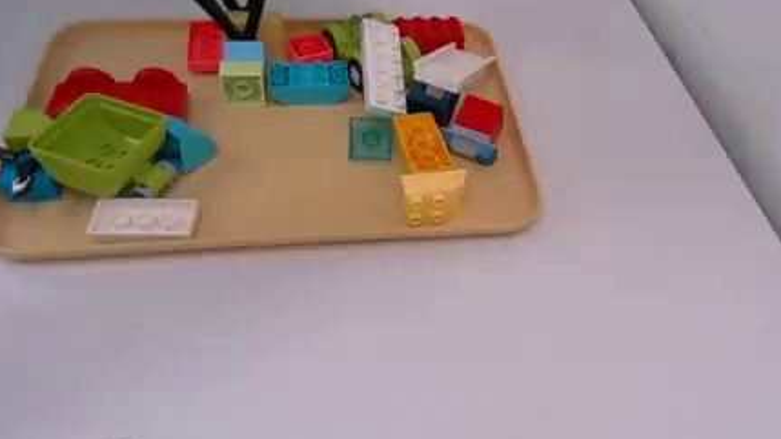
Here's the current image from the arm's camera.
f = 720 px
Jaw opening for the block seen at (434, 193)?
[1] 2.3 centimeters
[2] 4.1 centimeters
2
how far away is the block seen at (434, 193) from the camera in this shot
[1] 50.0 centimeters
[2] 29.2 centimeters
1
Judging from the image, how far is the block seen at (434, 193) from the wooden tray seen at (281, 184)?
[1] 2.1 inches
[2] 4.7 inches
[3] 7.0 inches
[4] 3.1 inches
2
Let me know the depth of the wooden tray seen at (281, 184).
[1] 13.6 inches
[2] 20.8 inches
2
